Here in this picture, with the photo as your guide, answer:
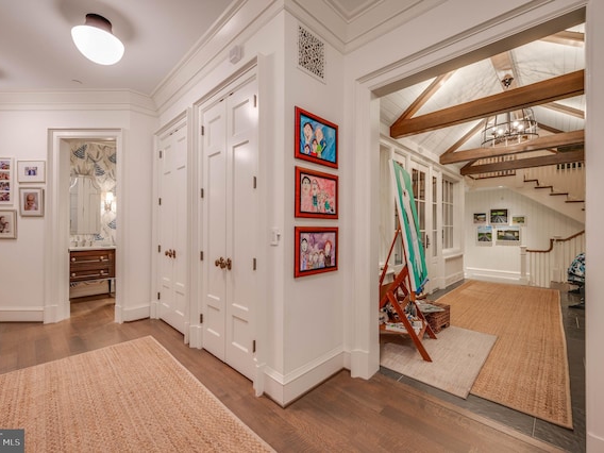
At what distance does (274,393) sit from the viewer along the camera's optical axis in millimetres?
1976

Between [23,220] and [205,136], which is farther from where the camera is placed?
[23,220]

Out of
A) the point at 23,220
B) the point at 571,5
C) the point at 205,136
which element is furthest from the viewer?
the point at 23,220

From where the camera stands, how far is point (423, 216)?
5.25m

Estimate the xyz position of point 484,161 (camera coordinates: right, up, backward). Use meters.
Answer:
(4.94, 1.78, -7.70)

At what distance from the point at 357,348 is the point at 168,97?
3.65 meters

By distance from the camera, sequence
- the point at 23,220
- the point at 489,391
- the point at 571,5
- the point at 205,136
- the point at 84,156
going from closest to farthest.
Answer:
the point at 571,5
the point at 489,391
the point at 205,136
the point at 23,220
the point at 84,156

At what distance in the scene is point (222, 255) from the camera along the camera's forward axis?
8.26 feet

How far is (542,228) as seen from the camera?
25.4 ft

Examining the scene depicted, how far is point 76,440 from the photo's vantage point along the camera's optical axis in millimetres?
1546

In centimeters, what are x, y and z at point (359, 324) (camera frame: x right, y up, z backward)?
(49, -85, -239)

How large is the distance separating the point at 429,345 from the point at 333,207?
190 cm

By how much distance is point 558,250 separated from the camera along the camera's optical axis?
6862 mm

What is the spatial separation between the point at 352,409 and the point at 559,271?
754 cm

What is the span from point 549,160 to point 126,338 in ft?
26.9

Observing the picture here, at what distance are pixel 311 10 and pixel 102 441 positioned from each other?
3.19m

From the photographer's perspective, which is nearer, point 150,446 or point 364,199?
point 150,446

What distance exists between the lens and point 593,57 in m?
1.47

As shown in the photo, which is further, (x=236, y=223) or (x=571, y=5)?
(x=236, y=223)

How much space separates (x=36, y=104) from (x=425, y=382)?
5555 mm

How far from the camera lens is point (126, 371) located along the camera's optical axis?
2.32 meters

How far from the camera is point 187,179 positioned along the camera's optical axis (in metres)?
2.95

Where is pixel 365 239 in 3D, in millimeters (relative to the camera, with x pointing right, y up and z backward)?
(531, -113, -2362)
